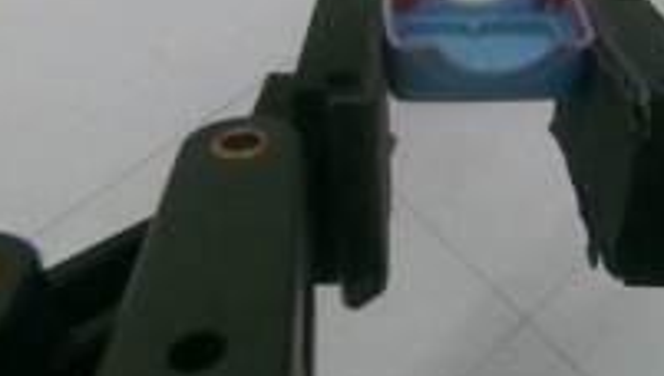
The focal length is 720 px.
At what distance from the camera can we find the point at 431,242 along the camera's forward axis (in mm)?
163

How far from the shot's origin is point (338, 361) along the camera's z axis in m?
0.153

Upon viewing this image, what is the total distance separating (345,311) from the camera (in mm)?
158

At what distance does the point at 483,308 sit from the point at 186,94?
9.5 cm

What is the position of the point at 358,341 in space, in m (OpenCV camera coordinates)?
(0.006, 0.032, 0.154)

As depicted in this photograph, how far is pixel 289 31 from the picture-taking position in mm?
199

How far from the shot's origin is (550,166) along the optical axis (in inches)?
6.60

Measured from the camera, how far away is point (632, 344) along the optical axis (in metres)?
0.145

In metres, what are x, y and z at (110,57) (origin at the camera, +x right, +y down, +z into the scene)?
(-0.060, -0.036, 0.202)

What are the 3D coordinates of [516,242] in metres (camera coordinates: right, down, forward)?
(0.042, 0.012, 0.160)

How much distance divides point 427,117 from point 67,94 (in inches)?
3.78

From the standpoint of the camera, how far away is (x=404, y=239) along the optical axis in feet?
0.540

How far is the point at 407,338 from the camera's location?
15.3 cm

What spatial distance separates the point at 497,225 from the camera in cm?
16.2
